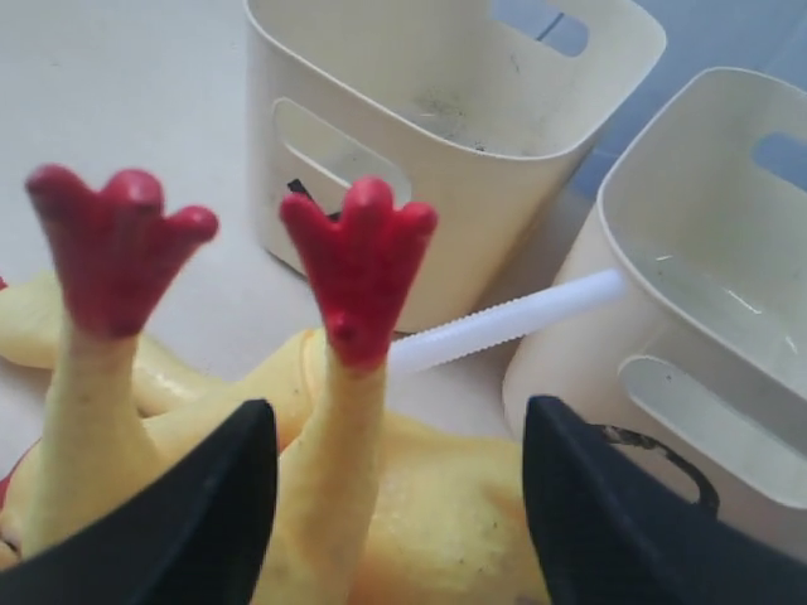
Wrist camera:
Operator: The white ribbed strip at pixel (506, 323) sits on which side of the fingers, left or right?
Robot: Right for the white ribbed strip at pixel (506, 323).
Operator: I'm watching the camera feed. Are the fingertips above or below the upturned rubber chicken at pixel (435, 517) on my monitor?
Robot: The fingertips appear above the upturned rubber chicken at pixel (435, 517) in the image.
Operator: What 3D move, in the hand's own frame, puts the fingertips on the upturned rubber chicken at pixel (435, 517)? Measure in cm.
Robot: You'd move 1.3 centimeters to the right, 7.7 centimeters down and 6.6 centimeters forward.
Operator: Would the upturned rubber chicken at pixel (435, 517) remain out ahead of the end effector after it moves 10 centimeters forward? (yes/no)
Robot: No.
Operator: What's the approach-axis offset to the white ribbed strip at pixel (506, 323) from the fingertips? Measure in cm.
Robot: Estimated 8.8 centimeters.
